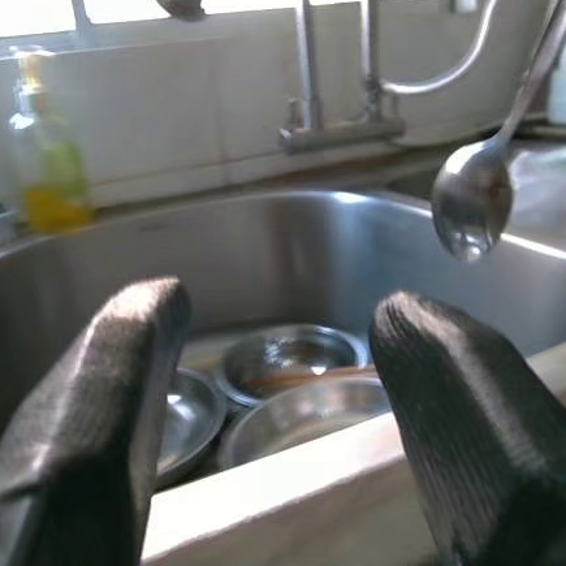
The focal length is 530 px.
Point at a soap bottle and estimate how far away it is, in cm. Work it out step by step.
Position in the image: (53, 182)
Edges: (25, 52), (63, 232)
Apparent size = √((63 - 25)² + (232 - 52)²) = 184 px
True size ≈ 18.9 cm
Depth = focal length × true size / apparent size = 530 × 18.9 / 184 = 54.4 cm
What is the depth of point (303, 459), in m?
0.195
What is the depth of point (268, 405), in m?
0.447
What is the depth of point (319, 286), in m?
0.638
